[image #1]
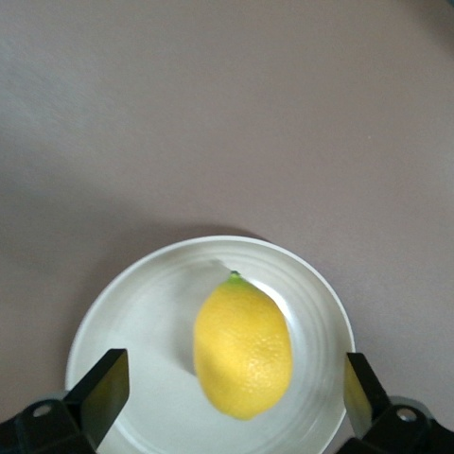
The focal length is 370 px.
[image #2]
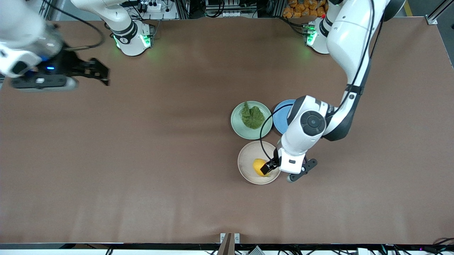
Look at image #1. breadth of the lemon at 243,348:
73 millimetres.
